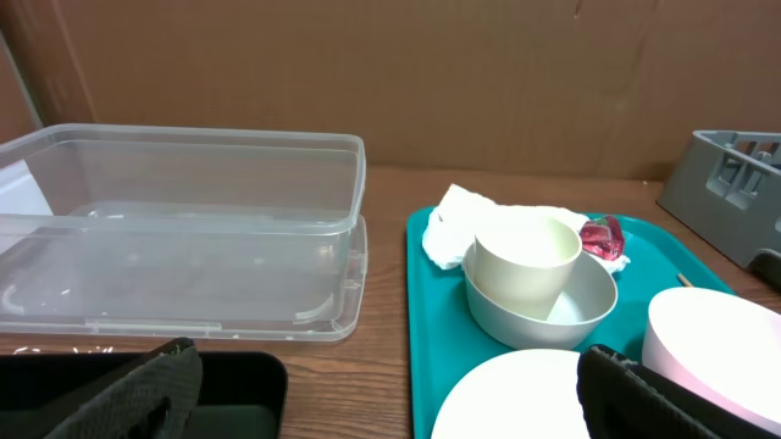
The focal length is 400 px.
Between the black tray at (239, 409) and the white napkin at (465, 207), which object is the closer one to the gripper's fingertips?
Answer:
the black tray
Look at the black tray at (239, 409): is the red wrapper scrap to its left or its right in the photo?
Answer:
right
Given the red wrapper scrap, is the black tray at (239, 409) down or up from it in the picture?
Answer:
down
From where the camera sits, is the black tray at (239, 409) farther or closer than the red wrapper scrap?
Answer:
closer
